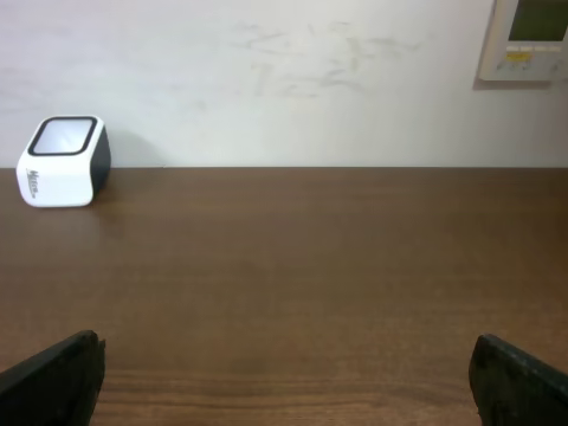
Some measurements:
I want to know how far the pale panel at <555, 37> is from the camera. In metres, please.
0.540 metres.
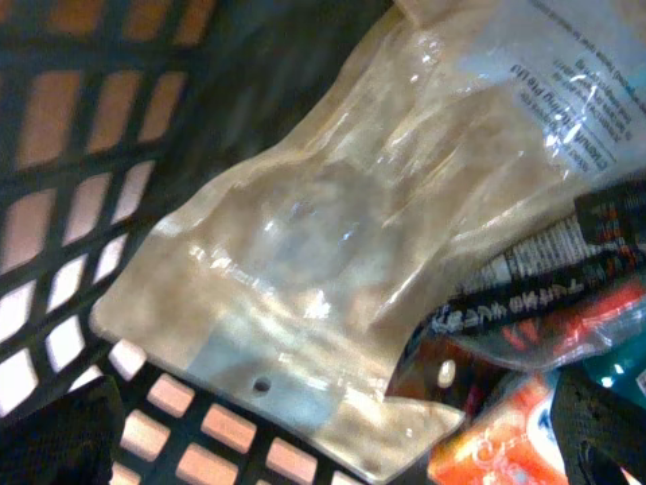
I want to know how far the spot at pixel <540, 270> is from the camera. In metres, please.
0.150 metres.
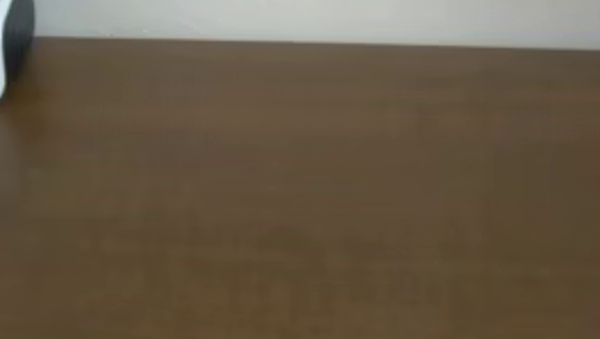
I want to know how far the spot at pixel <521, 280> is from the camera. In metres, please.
0.379 metres.
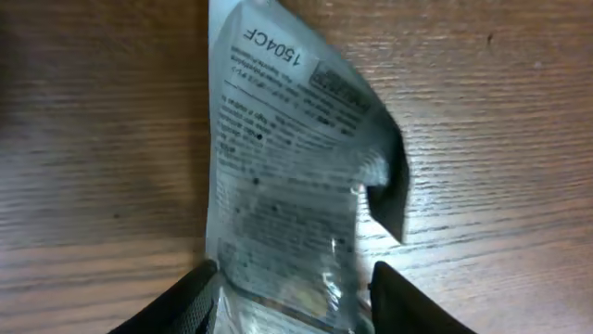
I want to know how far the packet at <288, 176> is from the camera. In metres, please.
0.085 metres.
